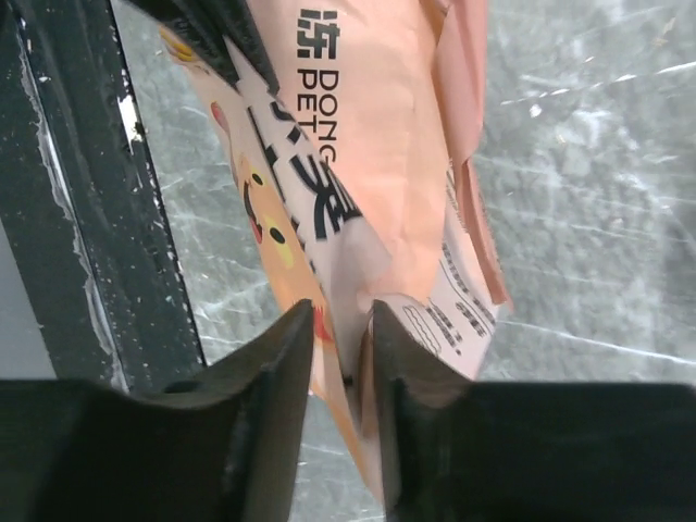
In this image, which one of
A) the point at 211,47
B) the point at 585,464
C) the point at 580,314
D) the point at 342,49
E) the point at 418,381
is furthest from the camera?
the point at 580,314

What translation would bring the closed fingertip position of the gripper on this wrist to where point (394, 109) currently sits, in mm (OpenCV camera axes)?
(19, -72, 4)

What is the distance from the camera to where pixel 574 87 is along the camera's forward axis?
0.26 meters

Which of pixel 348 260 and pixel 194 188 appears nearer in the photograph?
pixel 348 260

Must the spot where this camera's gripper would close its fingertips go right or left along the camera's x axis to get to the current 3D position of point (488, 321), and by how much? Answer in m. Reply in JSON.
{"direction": "right", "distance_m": 0.066}

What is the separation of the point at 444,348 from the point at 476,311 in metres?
0.03

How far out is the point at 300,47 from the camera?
0.461ft

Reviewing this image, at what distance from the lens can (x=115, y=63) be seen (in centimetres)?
28.0

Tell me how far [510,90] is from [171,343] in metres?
0.29

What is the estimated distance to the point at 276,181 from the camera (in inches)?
4.50

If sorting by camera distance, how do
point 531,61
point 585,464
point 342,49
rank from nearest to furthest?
point 585,464 < point 342,49 < point 531,61

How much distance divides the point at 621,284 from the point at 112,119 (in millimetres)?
361

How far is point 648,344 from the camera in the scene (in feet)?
0.96

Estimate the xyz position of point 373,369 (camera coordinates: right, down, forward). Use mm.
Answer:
(5, 33, 128)

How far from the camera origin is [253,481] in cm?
6.9

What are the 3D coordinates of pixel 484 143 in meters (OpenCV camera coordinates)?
(0.083, -0.074, 0.274)

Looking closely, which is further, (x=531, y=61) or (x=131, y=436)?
(x=531, y=61)

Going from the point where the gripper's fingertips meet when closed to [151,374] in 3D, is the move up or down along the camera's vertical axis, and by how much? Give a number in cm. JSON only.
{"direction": "down", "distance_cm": 6.9}

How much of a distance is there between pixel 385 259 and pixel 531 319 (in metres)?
0.20

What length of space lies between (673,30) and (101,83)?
1.190ft

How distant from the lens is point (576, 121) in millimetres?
268

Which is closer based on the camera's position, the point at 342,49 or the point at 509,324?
the point at 342,49

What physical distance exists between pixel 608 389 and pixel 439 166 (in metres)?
0.13

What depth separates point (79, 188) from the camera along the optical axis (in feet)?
0.97

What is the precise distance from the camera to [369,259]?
0.13m

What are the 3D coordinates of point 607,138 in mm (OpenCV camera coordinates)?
(159, -76, 269)

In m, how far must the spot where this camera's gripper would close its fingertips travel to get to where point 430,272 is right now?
0.04
